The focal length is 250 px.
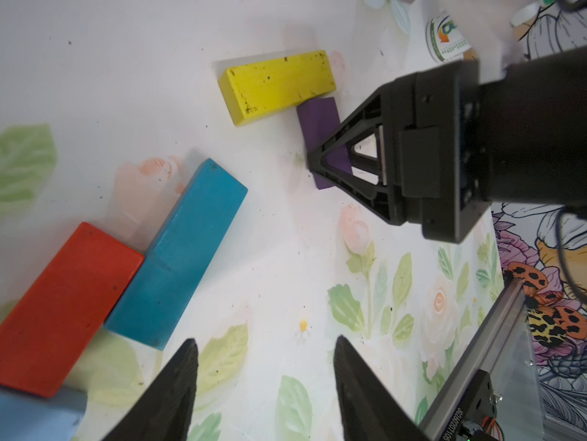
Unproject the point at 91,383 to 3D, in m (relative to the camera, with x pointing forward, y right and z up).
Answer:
(0.109, -0.095, -0.072)

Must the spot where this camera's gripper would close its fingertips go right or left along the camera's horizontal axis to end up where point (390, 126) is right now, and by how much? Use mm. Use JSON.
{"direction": "right", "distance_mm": 58}

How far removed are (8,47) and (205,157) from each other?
9.3 cm

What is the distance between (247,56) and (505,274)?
573 mm

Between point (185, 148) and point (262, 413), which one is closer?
point (185, 148)

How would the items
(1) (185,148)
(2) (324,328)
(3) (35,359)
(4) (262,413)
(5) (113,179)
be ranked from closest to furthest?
1. (3) (35,359)
2. (5) (113,179)
3. (1) (185,148)
4. (4) (262,413)
5. (2) (324,328)

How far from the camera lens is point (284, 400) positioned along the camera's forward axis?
17.6 centimetres

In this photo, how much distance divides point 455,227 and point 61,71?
0.192m

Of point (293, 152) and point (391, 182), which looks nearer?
point (391, 182)

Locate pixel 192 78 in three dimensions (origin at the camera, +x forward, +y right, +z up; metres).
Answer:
(0.140, -0.061, 0.079)

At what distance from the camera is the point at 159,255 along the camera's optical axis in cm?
11.5

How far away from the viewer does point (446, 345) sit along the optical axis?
31.9cm

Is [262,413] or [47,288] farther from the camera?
[262,413]

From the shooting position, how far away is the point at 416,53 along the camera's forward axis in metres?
0.299

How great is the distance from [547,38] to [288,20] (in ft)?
1.333

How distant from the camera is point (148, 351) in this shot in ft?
0.404

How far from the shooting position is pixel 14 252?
92 millimetres

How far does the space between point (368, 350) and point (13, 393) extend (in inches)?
9.10

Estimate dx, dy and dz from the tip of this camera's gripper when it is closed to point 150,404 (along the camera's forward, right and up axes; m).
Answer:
(-0.035, -0.027, 0.003)

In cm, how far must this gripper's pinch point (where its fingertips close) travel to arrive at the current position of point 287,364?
9.5

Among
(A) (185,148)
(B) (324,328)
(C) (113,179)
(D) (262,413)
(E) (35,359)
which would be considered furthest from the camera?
(B) (324,328)

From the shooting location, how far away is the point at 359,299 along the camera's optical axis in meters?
0.226

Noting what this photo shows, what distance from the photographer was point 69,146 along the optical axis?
0.342 feet

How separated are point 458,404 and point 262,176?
0.347 meters

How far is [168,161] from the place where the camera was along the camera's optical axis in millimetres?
131

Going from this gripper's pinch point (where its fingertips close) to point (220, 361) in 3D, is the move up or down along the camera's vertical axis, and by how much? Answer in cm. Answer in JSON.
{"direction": "down", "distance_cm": 3.1}

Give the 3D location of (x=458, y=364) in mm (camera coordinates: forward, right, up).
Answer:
(343, 207, -170)
